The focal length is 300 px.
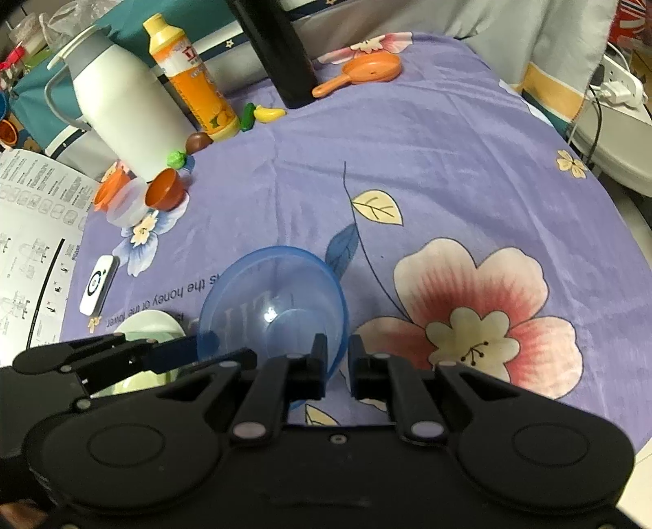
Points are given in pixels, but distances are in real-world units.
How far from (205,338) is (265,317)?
4.0 cm

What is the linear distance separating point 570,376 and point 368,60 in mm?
491

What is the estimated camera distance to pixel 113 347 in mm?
140

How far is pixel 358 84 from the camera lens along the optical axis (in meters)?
0.381

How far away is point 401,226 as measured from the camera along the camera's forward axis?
0.248 m

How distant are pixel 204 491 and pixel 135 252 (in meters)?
0.432

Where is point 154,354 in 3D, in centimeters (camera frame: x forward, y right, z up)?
(15.1, -10.9, -5.2)

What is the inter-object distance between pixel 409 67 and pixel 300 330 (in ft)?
1.381

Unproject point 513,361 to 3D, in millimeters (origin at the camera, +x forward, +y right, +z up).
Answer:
(172, 119, -63)

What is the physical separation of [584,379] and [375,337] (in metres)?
0.161

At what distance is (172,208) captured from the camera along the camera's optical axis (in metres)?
0.384

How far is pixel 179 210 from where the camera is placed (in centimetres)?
37.4

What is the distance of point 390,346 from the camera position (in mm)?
206

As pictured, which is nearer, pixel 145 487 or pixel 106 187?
pixel 145 487

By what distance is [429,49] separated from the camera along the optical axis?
38.9cm

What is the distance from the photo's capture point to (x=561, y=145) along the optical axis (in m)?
0.242

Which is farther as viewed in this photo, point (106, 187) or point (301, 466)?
point (106, 187)

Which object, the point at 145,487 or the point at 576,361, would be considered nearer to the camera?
the point at 145,487

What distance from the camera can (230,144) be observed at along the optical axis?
16.18 inches

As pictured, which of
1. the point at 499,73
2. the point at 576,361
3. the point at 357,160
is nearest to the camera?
the point at 576,361

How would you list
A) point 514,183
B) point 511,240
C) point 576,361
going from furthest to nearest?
point 514,183 → point 511,240 → point 576,361

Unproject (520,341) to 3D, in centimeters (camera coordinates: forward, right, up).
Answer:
(17.7, 12.6, -5.1)

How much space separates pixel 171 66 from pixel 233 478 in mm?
450
